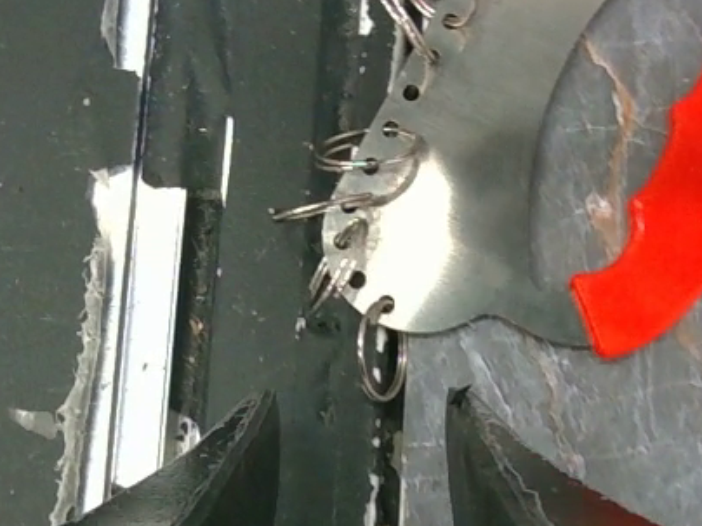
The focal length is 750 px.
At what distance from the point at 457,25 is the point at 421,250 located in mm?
55

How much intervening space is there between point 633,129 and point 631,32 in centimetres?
2.4

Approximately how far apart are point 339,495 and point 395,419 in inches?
0.82

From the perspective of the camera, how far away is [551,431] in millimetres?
164

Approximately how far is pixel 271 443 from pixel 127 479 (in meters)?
0.055

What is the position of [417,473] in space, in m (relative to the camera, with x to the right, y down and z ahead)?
(0.015, 0.047, 0.164)

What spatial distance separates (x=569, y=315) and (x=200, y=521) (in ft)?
0.360

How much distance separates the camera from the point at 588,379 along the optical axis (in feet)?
0.545

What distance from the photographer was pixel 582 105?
178 millimetres

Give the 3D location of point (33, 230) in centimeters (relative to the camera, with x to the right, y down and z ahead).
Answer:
(-7.2, -0.7, 17.4)

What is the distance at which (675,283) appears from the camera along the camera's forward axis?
166 millimetres

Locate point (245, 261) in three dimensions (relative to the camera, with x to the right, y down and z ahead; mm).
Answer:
(-24, 0, 174)

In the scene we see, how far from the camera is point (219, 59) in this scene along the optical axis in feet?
0.600

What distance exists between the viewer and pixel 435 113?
17.8cm

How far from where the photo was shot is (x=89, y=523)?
82 mm

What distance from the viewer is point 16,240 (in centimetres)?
17.4

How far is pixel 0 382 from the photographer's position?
168 mm

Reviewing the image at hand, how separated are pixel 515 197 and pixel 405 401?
53 millimetres
